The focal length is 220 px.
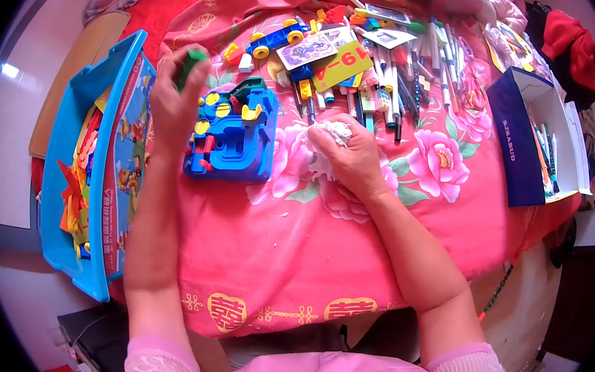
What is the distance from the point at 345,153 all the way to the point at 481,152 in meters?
0.261

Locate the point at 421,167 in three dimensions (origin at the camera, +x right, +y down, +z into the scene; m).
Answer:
(0.179, -0.026, 0.278)

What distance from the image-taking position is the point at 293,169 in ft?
0.983

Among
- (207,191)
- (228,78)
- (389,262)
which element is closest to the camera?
(389,262)

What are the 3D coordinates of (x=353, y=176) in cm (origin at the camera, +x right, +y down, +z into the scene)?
(6.6, -1.1, 24.7)

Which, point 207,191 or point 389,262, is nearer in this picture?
point 389,262

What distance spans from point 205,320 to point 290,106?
37.3cm

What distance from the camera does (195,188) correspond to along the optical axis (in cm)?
30.4

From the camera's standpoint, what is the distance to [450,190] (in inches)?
10.61

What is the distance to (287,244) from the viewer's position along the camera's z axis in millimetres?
270

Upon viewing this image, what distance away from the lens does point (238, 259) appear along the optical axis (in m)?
0.282

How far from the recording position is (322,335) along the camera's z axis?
0.655m

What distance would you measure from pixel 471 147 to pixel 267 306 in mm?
405

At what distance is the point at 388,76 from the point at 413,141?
10.9 centimetres

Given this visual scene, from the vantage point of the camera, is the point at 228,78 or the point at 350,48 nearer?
the point at 350,48

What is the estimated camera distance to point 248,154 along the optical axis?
0.829 feet

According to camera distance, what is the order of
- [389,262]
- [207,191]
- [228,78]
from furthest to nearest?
[228,78] > [207,191] > [389,262]

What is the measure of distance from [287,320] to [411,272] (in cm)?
18.1

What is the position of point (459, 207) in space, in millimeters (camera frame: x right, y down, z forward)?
(247, 37, 263)

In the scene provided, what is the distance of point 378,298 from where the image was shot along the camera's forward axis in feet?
0.863

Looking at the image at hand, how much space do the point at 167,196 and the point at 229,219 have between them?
9.3 centimetres

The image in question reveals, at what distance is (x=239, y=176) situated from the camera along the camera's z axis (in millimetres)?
290
